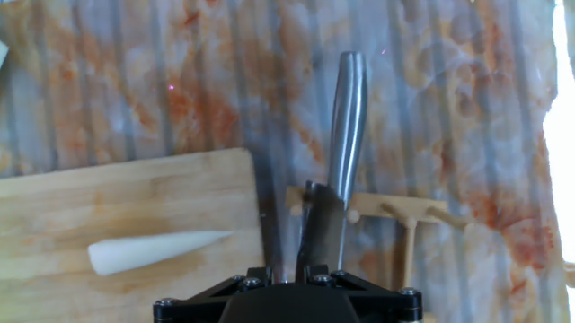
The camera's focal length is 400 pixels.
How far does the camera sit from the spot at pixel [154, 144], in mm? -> 417 mm.
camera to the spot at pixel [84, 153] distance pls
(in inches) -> 16.5 in.
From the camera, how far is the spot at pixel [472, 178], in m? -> 0.410 m.
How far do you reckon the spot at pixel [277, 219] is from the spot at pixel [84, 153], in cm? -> 20.9 cm.
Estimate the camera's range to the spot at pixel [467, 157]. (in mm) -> 410 mm.
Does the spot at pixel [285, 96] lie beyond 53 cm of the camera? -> No.
